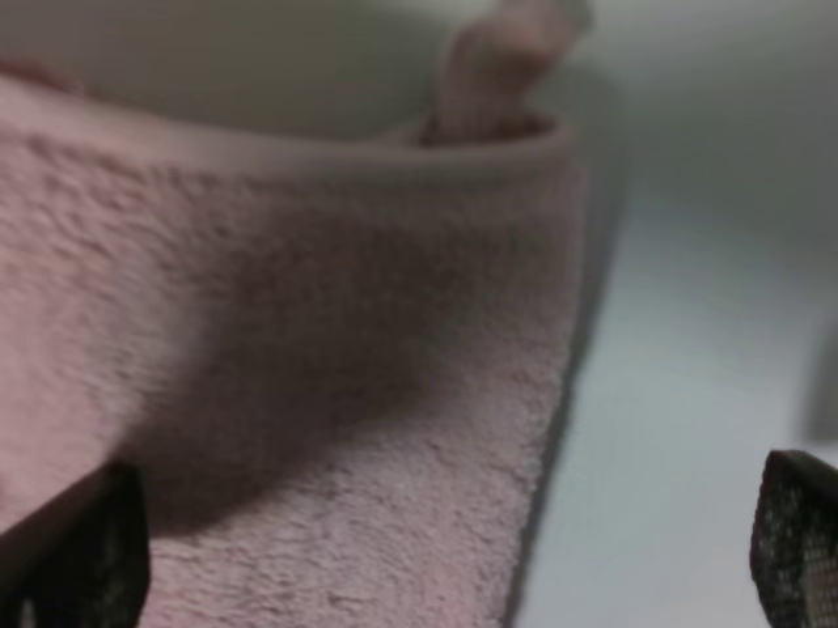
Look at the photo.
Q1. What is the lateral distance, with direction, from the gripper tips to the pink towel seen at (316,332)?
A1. Left 0.019 m.

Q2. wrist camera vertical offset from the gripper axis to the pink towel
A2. Up 0.029 m.

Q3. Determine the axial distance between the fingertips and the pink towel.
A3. 0.006 m.

